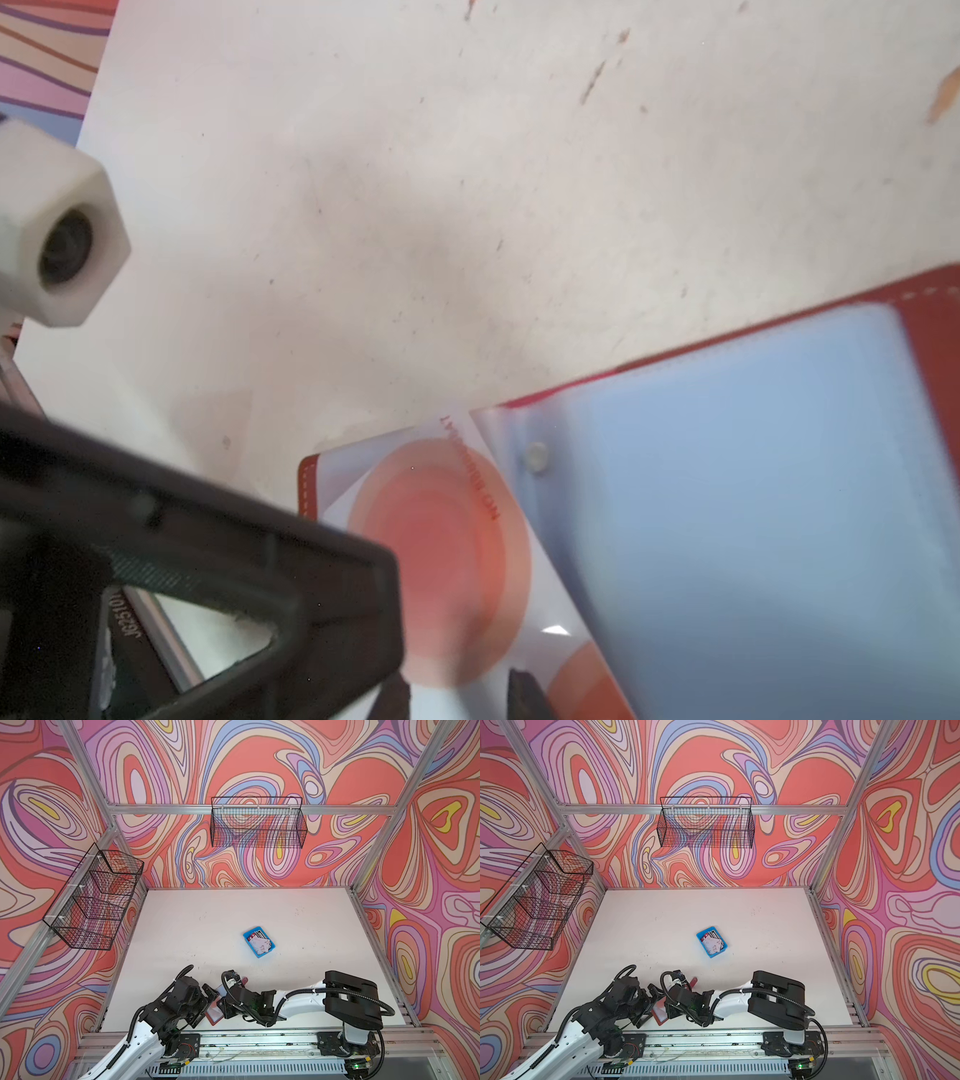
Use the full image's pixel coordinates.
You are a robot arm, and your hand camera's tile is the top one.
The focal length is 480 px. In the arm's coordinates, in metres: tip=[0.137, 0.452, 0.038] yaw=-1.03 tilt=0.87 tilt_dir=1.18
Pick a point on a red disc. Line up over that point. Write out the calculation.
Red disc: pixel (440, 561)
Where the gripper would land: (480, 681)
Offset right in the image ~ -0.009 m
Offset up in the image ~ 0.023 m
Image right, in the arm's axes = (cos(yaw), sin(yaw)) = (cos(-1.03), sin(-1.03)) = (0.515, -0.857)
Image up, in the arm's axes = (-sin(yaw), cos(yaw)) = (0.857, 0.515)
Move = offset right * image right + offset up * image up = -0.009 * (0.515, -0.857) + 0.023 * (0.857, 0.515) = (0.015, 0.020) m
Goal = tip + move = (0.137, 0.452) + (0.015, 0.020) = (0.152, 0.472) m
Distance to move = sqrt(0.015**2 + 0.020**2) = 0.025 m
Lined up before the move (within 0.02 m)? 0.025 >= 0.02, so no
